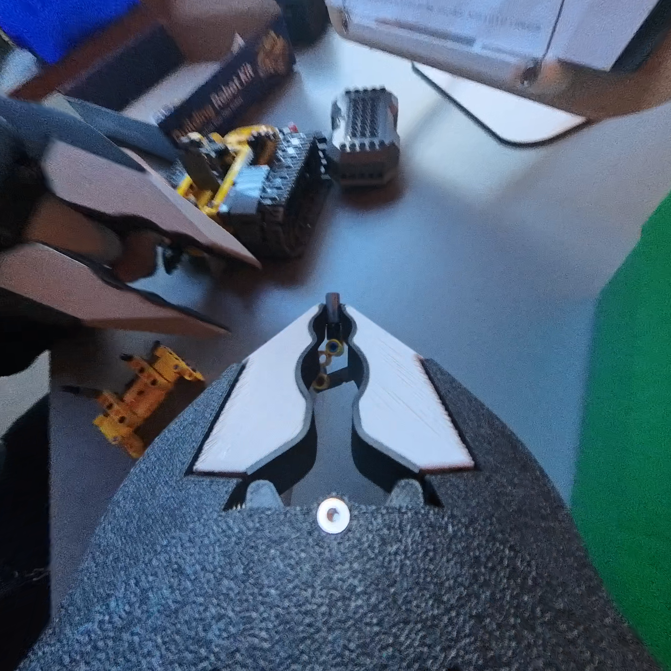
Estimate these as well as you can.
- From the camera's point of view, is the grey studded block near (365, 141) more than 50 cm away?
Options: Yes | No
- No
- From the camera's point of view, is the small brick assembly near (331, 348) more than 9 cm away?
Options: No | Yes
- Yes
- From the camera's point of view, is the spot at (585, 475) more than 7.7 cm away?
Options: No | Yes
- Yes
